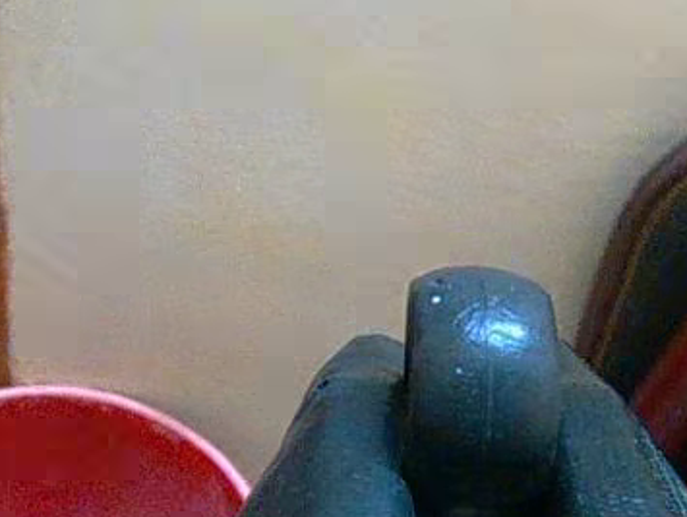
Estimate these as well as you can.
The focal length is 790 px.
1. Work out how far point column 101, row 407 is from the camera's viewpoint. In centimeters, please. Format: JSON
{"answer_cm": 66.3}
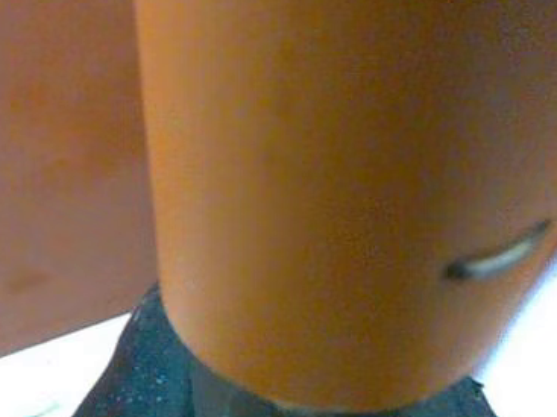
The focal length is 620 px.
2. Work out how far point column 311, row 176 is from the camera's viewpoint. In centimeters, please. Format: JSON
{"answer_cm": 4.8}
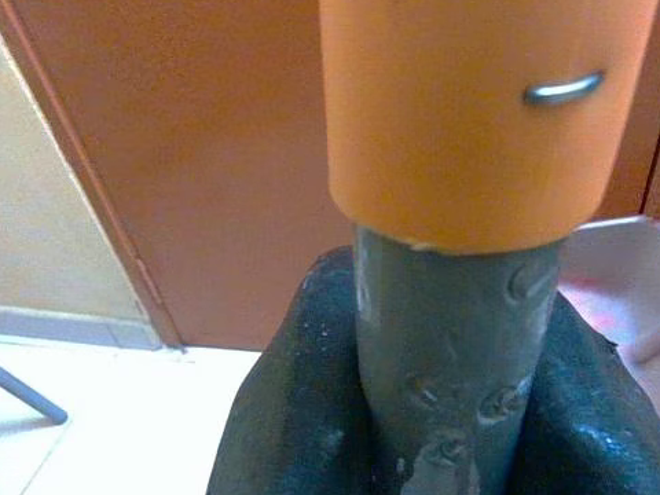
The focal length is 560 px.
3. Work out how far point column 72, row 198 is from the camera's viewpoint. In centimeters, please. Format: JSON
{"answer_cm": 93.0}
